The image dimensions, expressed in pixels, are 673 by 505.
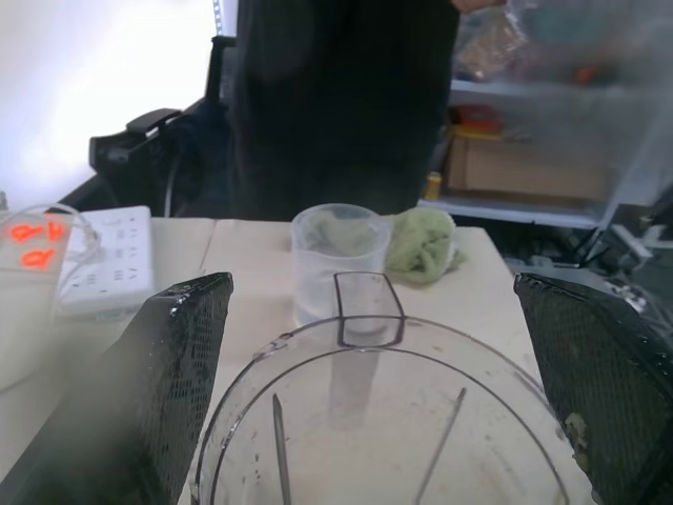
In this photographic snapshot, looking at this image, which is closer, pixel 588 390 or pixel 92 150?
pixel 588 390

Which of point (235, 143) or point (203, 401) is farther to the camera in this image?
point (235, 143)

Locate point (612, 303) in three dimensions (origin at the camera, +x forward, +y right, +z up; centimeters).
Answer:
(7.4, 5.0, -0.9)

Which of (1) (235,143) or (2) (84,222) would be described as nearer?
(2) (84,222)

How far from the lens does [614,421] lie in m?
0.066

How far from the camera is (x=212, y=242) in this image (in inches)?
21.02

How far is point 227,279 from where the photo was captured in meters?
0.097

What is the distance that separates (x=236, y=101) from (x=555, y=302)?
25.66 inches

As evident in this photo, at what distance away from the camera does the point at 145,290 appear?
1.363 ft

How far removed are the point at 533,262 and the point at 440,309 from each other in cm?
111.8

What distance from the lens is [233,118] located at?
2.221 feet

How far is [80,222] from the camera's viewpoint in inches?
19.80

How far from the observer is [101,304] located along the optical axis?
401mm

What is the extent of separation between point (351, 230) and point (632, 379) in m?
0.382

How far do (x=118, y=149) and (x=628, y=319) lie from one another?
1.063 metres

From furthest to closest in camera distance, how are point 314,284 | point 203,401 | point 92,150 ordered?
point 92,150 → point 314,284 → point 203,401

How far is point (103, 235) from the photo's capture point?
484 mm

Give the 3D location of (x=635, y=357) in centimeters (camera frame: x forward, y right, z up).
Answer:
(6.2, 4.6, -1.6)

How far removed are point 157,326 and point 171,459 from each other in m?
0.021

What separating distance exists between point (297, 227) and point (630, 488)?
0.358 metres

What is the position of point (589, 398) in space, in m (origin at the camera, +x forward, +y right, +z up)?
(0.072, 0.045, -0.026)

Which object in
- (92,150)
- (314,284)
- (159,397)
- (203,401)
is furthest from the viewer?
(92,150)

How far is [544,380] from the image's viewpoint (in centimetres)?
8.8
